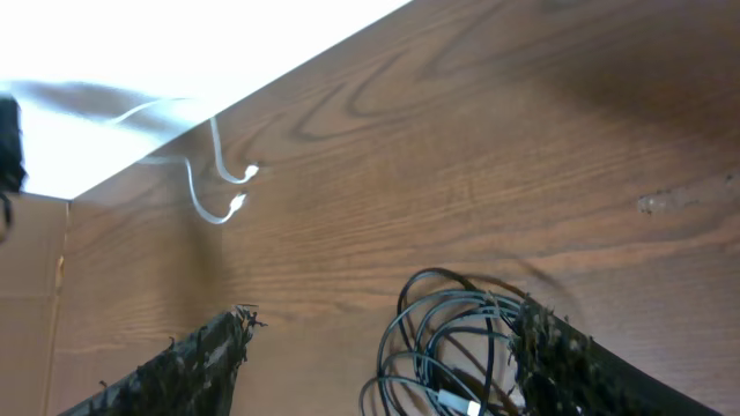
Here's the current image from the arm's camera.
Query: What is the depth value of the surface at (365, 22)?
Result: around 0.478 m
Query: Compute the depth of the surface at (693, 366) in camera coordinates.
Result: around 0.262 m
Query: Tell me the distance between the surface at (365, 22) and the surface at (693, 366).
Result: around 0.470 m
Query: Guess how far the surface at (414, 96) is from the lens.
Result: around 0.425 m
Query: Quick check: how far is the surface at (35, 313) from the surface at (414, 96)?
Result: around 0.898 m
Query: Can you tell me which is farther away, the surface at (35, 313) or the surface at (507, 186)?
Result: the surface at (35, 313)
